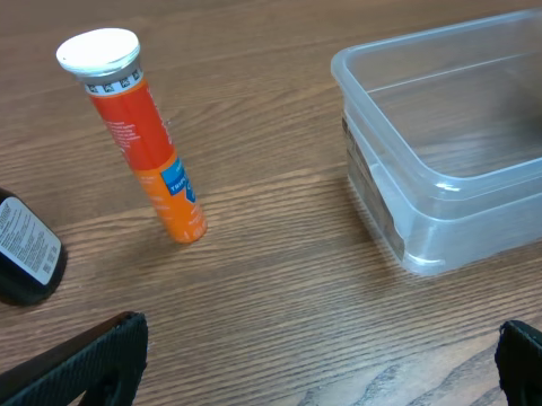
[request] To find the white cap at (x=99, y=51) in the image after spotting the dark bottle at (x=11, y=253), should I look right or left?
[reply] right
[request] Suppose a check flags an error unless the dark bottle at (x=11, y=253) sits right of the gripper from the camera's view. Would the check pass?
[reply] no
